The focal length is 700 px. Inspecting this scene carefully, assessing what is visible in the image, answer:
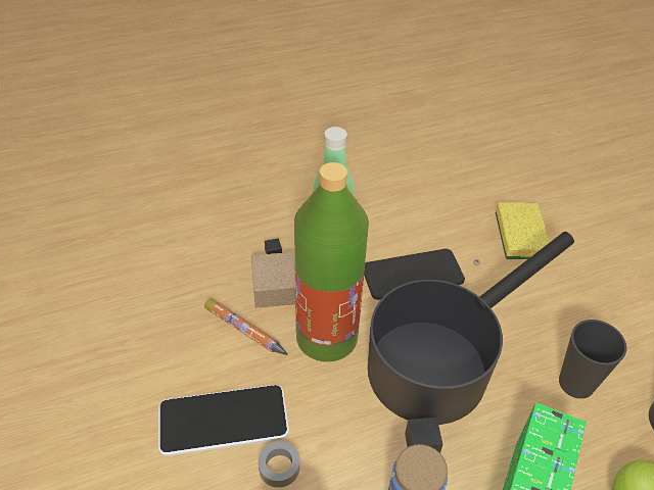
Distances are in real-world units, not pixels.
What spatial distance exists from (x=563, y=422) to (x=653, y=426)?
19.4 cm

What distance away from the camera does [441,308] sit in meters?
0.982

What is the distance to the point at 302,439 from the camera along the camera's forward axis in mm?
888

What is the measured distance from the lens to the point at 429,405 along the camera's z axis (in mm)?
867

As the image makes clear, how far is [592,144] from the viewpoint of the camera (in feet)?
4.281

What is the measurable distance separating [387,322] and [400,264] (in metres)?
0.132

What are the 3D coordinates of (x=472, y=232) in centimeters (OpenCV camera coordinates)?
(24.0, -2.1, 114.2)

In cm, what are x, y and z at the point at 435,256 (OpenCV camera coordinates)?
(17.1, 1.8, 109.2)

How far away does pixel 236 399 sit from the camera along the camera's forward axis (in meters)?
0.916

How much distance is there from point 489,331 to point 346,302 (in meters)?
0.203

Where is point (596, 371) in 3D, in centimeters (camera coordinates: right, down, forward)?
(33.9, 15.9, 86.9)

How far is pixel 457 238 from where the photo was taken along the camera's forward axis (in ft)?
3.712

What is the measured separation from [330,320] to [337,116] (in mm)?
562

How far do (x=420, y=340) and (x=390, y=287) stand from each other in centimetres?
10.0

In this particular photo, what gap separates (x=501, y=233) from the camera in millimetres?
1134

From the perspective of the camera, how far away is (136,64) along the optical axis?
1.440 meters

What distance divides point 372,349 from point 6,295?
0.546 m

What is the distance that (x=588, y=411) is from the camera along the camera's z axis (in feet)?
3.022
